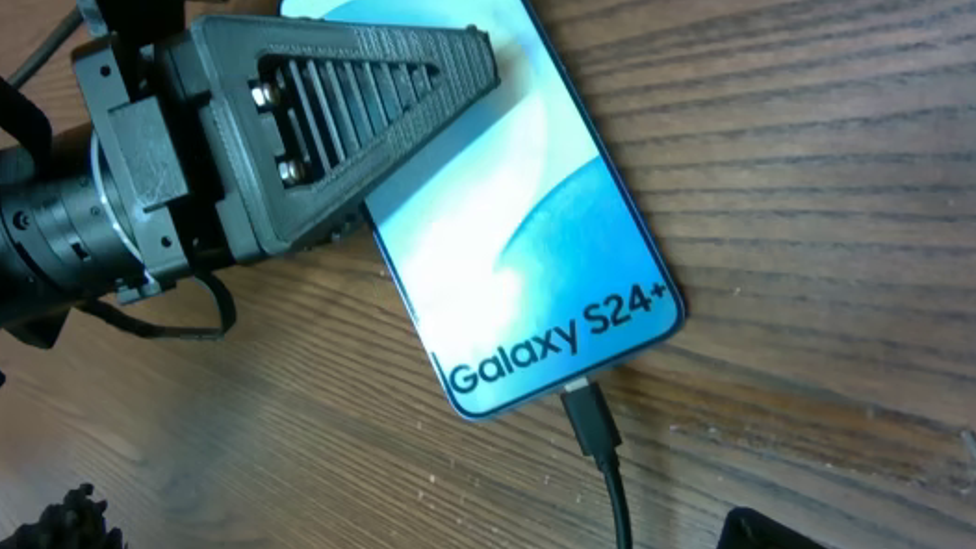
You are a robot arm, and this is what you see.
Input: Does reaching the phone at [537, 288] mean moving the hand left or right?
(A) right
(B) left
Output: A
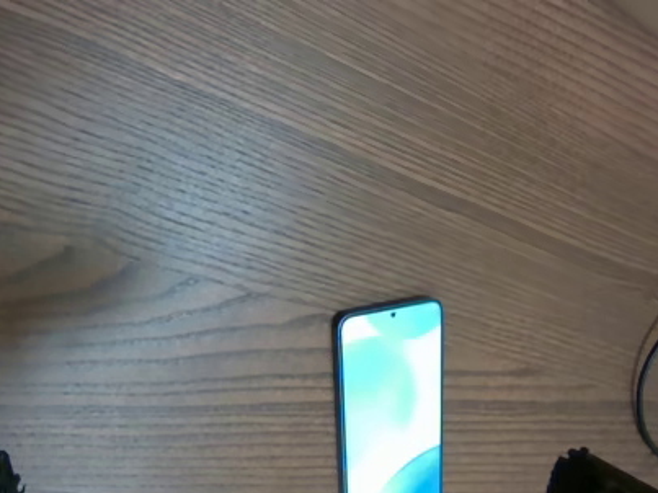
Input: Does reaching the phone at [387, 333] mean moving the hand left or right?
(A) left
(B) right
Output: B
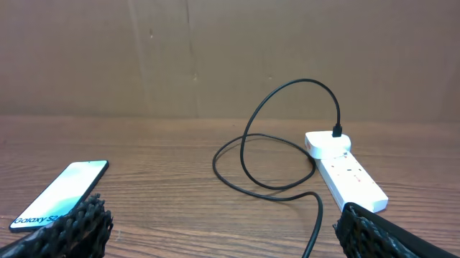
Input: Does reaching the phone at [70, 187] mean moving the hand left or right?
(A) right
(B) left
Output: B
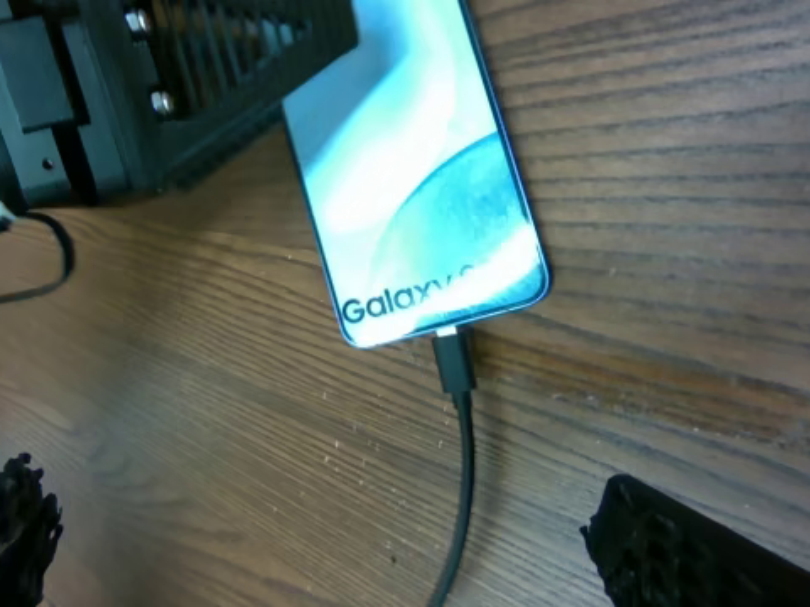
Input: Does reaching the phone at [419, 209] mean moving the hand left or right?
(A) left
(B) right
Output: B
